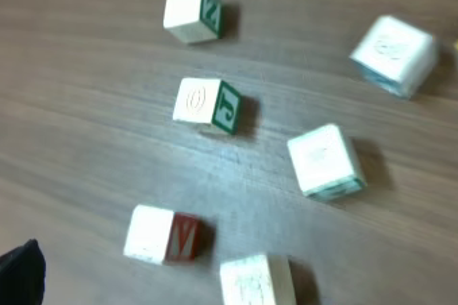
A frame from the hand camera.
Please work out how wide the pale block at (330, 176) is. Roughly is fine. Use a full sentence.
Width-wise, the pale block at (330, 176) comes in at 3 centimetres.
Give me the range from the camera to the wooden cube at (396, 54). Roughly is fine. Use a full sentence.
The range from the camera to the wooden cube at (396, 54) is 23 centimetres.
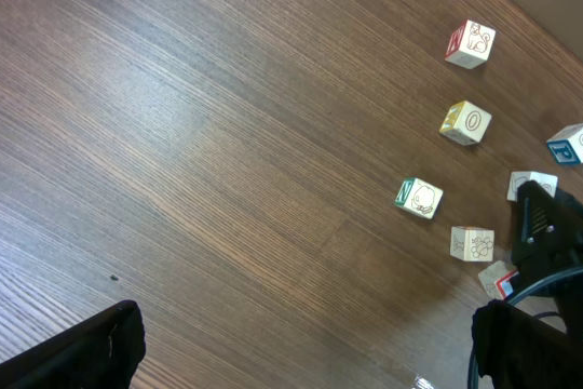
Please work out how wide the wooden cube at (418, 198) is. Roughly is fine. Use a full sentence.
Width-wise, the wooden cube at (418, 198) comes in at 4 centimetres.
Give me the range from the camera to the wooden cube at (418, 198). Roughly is fine. Use a full sentence.
The range from the camera to the wooden cube at (418, 198) is 33 centimetres.
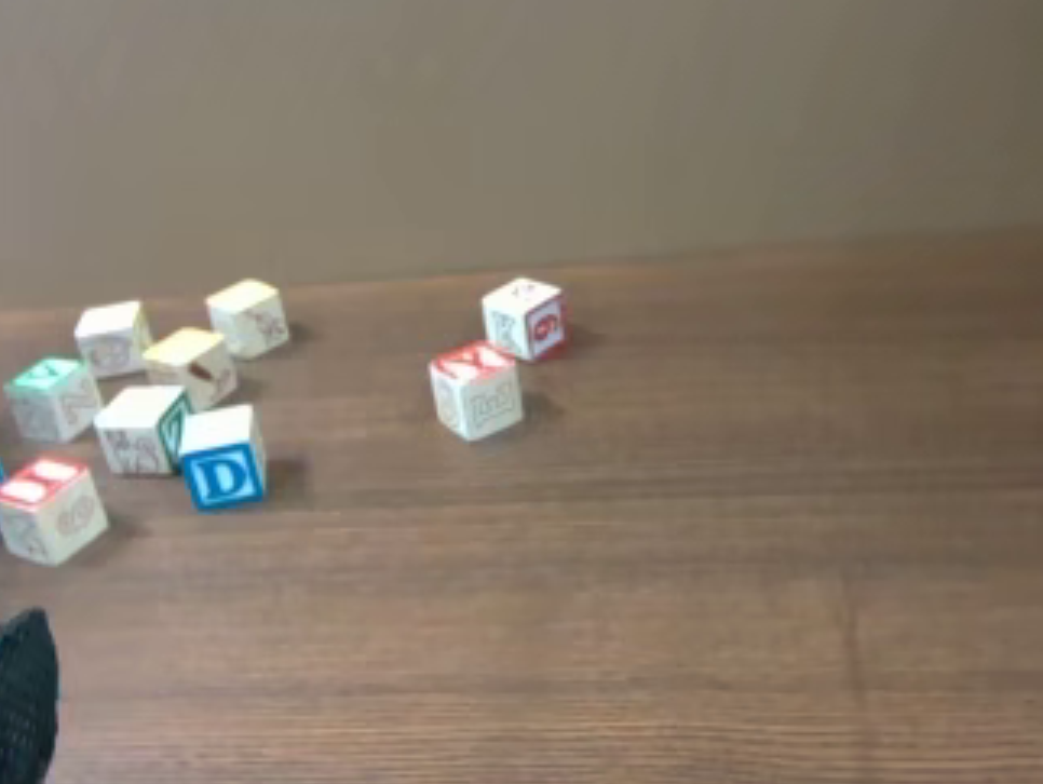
Please work out how wide the blue-marked cube at (225, 442) is. Roughly is fine. Use a full sentence.
Width-wise, the blue-marked cube at (225, 442) comes in at 3 centimetres.
Give me the range from the camera to the blue-marked cube at (225, 442). Roughly is fine. Use a full sentence.
The range from the camera to the blue-marked cube at (225, 442) is 44 centimetres.
